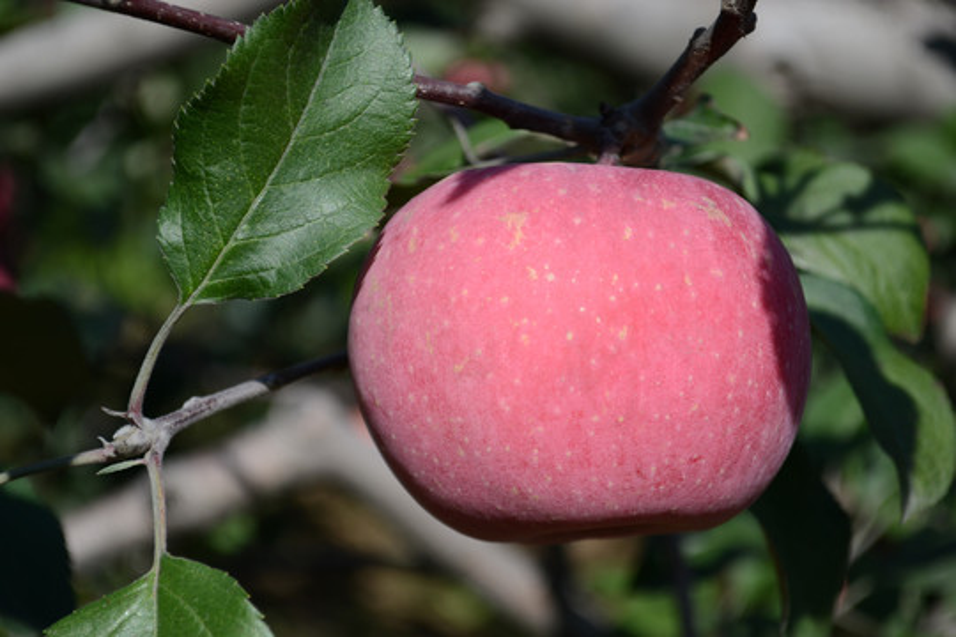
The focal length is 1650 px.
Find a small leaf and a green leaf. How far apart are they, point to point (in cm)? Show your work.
Small leaf: at (850, 234), depth ≈ 35.1 cm
Green leaf: at (889, 393), depth ≈ 31.9 cm
Offset across the image ≈ 3.2 cm
Depth offset = 35.1 - 31.9 = 3.2 cm
Straight-line distance = √(offset across the image² + depth offset²) = √(3.2² + 3.2²) = 4.5 cm
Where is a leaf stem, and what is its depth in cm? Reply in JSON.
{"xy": [158, 503], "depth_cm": 27.7}
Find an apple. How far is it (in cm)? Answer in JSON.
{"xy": [579, 351], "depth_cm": 27.4}
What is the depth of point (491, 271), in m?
0.278
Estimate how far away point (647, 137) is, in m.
0.302
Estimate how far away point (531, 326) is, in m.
0.275
